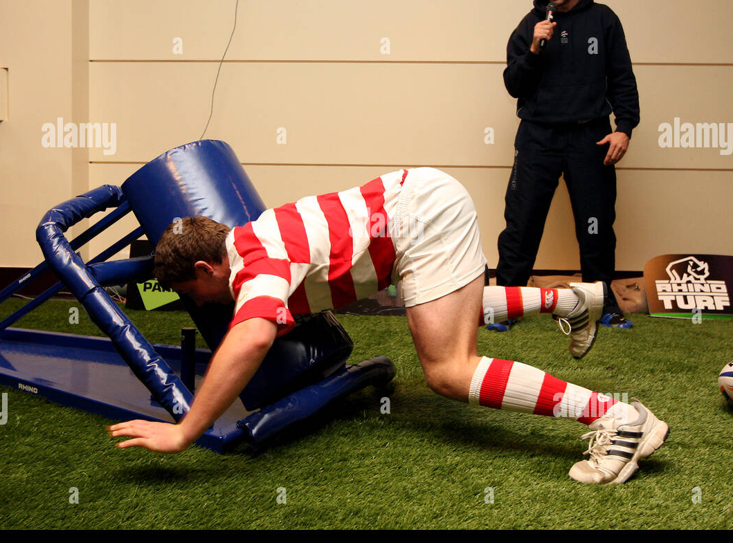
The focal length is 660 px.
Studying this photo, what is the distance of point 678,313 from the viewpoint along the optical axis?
10.8 ft

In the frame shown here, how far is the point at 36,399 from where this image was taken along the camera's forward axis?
2073 millimetres

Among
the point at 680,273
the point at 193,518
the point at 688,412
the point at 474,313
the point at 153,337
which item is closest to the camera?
the point at 193,518

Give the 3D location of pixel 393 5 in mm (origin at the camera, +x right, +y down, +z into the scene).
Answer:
(153, -1505, 3694)

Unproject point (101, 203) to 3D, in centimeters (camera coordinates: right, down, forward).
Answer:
(-83, -21, 208)

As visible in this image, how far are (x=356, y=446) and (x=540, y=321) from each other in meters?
1.64

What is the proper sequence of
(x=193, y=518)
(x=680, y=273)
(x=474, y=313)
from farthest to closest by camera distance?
(x=680, y=273), (x=474, y=313), (x=193, y=518)

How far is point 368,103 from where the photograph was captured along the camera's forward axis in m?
3.77

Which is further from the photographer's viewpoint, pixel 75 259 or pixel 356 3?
pixel 356 3

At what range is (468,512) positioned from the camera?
1361mm

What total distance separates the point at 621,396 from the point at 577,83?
5.20 ft

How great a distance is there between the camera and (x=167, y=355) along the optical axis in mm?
2377

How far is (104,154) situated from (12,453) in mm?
2548

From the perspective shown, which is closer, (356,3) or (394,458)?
(394,458)

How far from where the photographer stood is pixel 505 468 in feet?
5.12

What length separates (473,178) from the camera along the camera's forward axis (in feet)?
12.4

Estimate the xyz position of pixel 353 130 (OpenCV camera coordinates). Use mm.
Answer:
(-75, -814, 3793)

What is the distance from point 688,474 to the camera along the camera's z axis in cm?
151

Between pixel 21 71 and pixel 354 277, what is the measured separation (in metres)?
2.92

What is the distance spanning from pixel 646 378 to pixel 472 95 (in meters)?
2.05

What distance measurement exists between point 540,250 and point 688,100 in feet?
3.81

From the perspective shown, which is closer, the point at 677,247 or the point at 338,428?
the point at 338,428

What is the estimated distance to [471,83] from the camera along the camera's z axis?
3.71 meters
